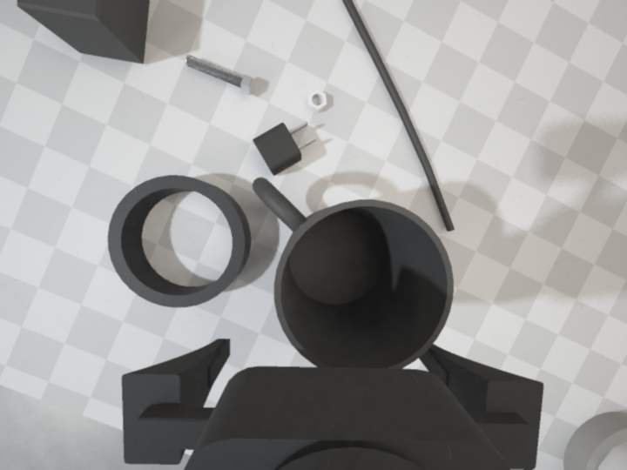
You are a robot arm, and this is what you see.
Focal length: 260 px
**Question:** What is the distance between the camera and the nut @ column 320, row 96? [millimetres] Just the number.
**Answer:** 198

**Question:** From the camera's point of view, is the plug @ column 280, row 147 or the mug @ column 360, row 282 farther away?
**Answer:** mug

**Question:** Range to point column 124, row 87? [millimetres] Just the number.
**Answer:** 193

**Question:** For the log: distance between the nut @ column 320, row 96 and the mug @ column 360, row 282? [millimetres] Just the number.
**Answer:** 150

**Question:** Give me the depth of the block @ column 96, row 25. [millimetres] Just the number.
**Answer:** 154

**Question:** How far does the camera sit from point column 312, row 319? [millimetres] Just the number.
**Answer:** 161

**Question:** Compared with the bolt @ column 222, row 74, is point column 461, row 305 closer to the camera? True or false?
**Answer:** false

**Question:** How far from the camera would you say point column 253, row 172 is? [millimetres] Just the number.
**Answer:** 203

